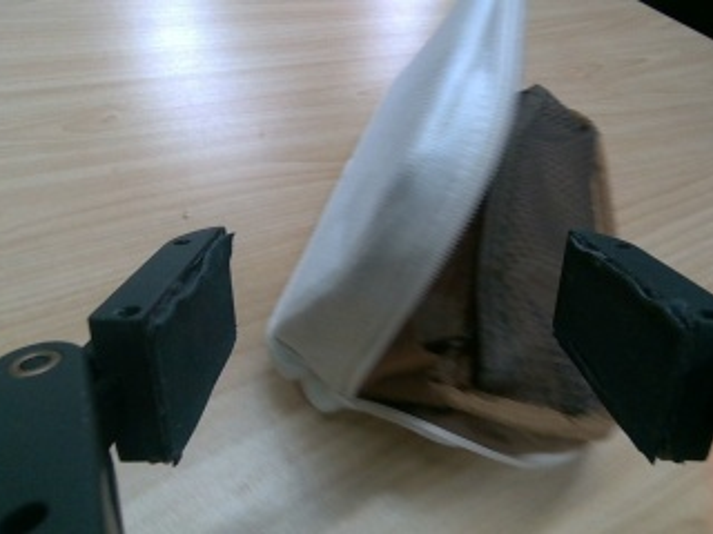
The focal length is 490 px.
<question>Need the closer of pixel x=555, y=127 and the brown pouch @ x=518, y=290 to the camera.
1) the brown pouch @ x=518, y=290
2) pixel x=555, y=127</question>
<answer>1) the brown pouch @ x=518, y=290</answer>
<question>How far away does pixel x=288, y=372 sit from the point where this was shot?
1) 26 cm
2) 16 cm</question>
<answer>2) 16 cm</answer>
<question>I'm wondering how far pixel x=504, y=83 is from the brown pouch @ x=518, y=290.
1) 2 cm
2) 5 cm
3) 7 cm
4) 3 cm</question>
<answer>3) 7 cm</answer>
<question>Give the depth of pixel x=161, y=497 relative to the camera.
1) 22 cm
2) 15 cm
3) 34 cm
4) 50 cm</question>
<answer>2) 15 cm</answer>
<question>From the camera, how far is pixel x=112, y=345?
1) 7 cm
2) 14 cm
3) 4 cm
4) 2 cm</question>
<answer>1) 7 cm</answer>
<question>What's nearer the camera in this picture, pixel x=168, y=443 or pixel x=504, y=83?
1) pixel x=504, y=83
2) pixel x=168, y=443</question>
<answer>2) pixel x=168, y=443</answer>
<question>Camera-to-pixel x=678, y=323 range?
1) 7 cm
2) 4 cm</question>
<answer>1) 7 cm</answer>
